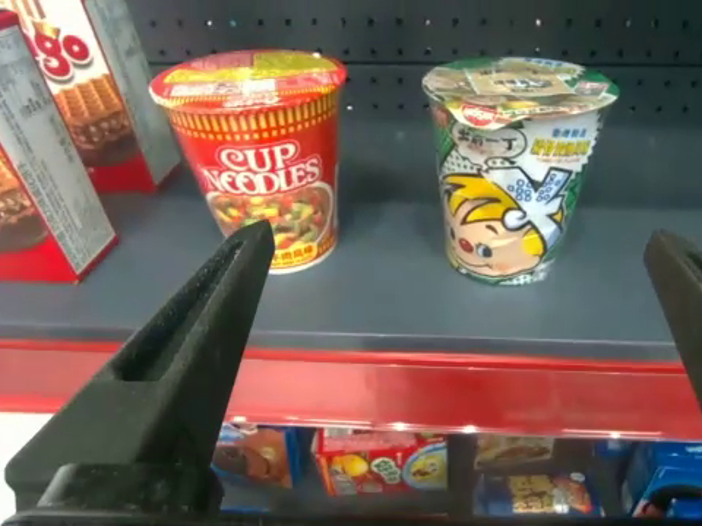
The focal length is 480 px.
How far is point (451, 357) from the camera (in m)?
0.236
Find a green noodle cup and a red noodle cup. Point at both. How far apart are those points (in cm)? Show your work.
Green noodle cup: pixel (516, 167), depth: about 21.5 cm
Red noodle cup: pixel (250, 154), depth: about 22.1 cm
Difference in the image plane: about 12.2 cm
Depth difference = 22.1 - 21.5 = 0.6 cm
Distance = sqrt(difference in the image plane^2 + depth difference^2) = sqrt(12.2^2 + 0.6^2) = 12.2 cm
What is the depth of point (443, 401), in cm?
24.1
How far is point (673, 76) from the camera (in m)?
0.434
